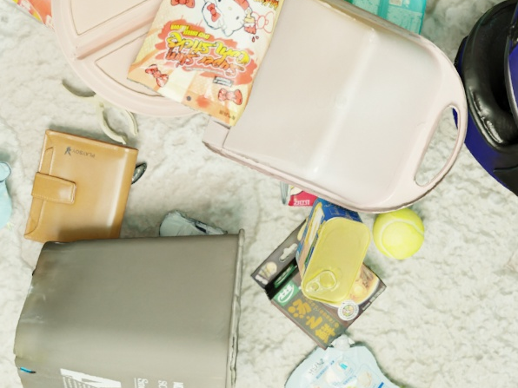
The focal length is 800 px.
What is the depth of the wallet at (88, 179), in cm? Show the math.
Edge pixels: (88, 137), (65, 242)
True span: about 12.3 cm
Span in pixels = sqrt((88 - 65)^2 + (242 - 137)^2) = 107 px
Distance from the camera = focal length * true span / span in pixels = 800 * 12.3 / 107 = 92.0 cm
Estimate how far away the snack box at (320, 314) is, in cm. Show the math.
Edge pixels: (278, 246), (356, 319)
True span: about 13.3 cm
Span in pixels = sqrt((356 - 278)^2 + (319 - 246)^2) = 107 px
Distance from the camera = focal length * true span / span in pixels = 800 * 13.3 / 107 = 99.4 cm
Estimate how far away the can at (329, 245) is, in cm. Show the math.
Edge pixels: (347, 209), (313, 300)
True span: about 10.9 cm
Span in pixels = sqrt((347 - 313)^2 + (300 - 209)^2) = 97 px
Distance from the camera = focal length * true span / span in pixels = 800 * 10.9 / 97 = 89.9 cm
